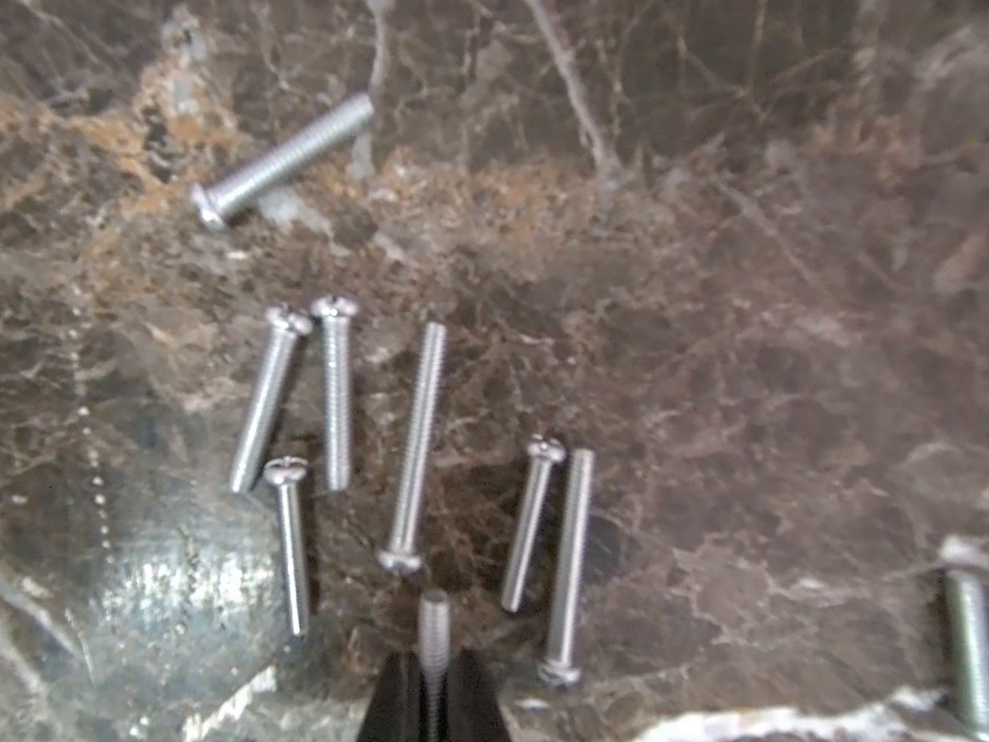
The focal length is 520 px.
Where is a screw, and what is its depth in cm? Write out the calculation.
Position in the image: (221, 200)
Endpoints: (198, 214), (372, 116)
Size in pixels = √((372 − 198)² + (214 − 116)²) = 200 px
Real size ≈ 3.2 cm
Depth = focal length × real size / size in pixels = 520 × 3.2 / 200 = 8.3 cm
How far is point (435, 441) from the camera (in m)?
0.10
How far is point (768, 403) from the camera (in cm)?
10.2
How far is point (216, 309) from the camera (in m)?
0.10
